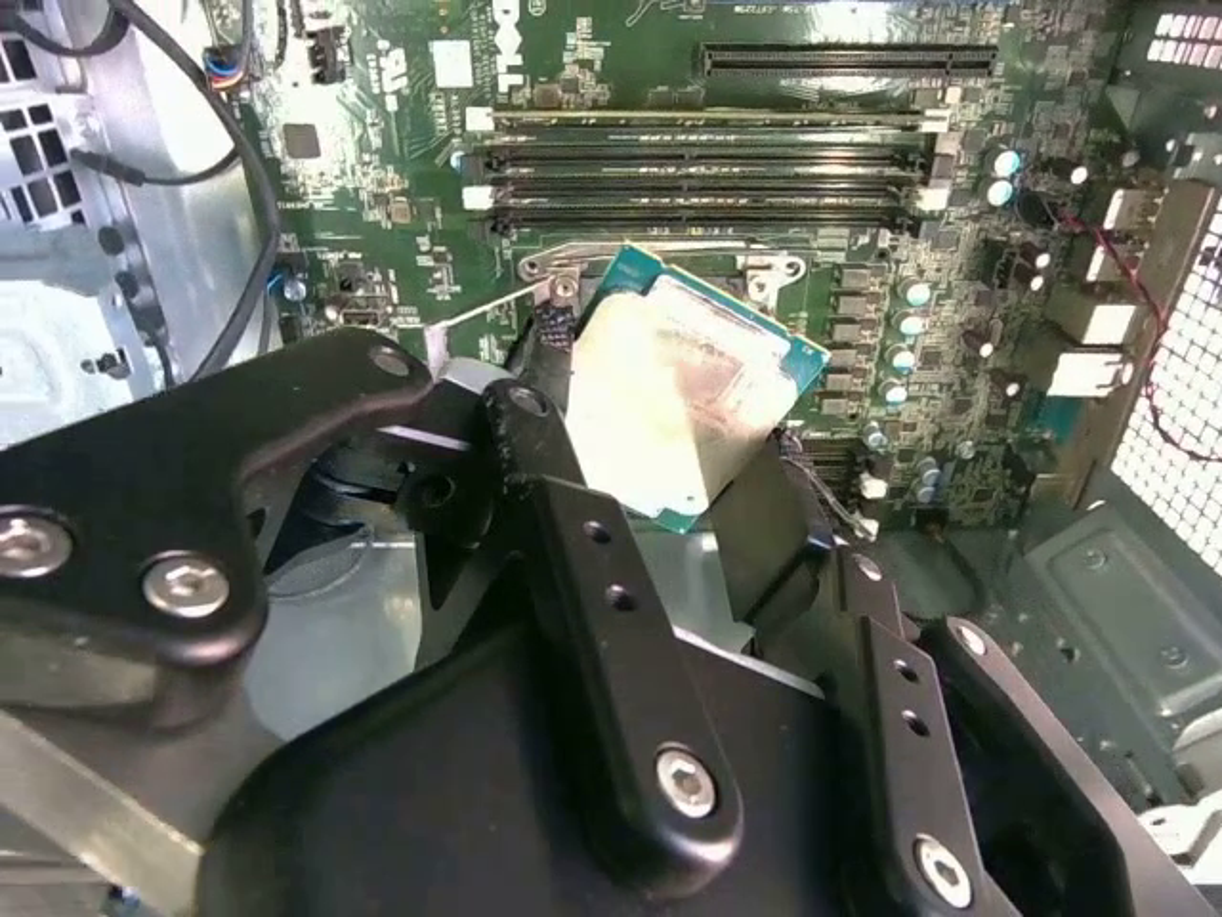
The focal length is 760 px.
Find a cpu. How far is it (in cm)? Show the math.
Pixel: (686, 405)
Opposite edges: (574, 342), (759, 445)
Apparent size = √((759 − 574)² + (445 − 342)²) = 212 px
True size ≈ 4.2 cm
Depth = focal length × true size ÷ apparent size = 760 × 4.2 ÷ 212 = 15.1 cm
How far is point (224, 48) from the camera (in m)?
0.227
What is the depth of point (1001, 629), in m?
0.284
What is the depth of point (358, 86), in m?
0.242
